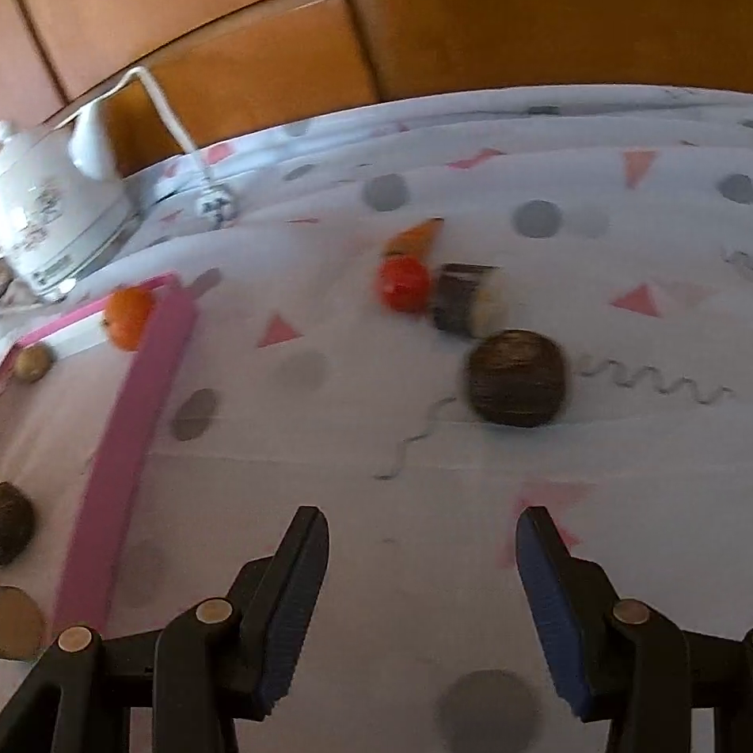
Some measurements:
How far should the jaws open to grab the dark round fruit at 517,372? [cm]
The dark round fruit at 517,372: about 3.8 centimeters.
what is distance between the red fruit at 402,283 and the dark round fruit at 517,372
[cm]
I'd say 8.1 centimeters.
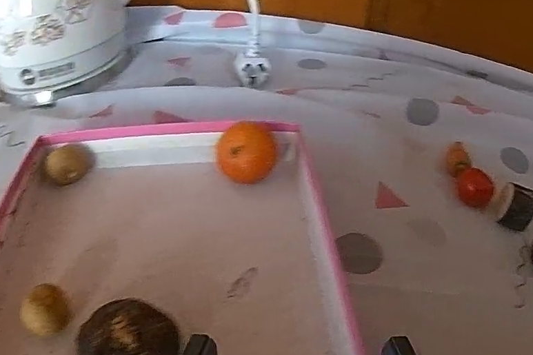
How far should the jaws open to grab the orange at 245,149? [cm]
The orange at 245,149: about 3.8 centimeters.
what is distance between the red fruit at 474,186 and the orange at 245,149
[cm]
I'd say 16.7 centimeters.
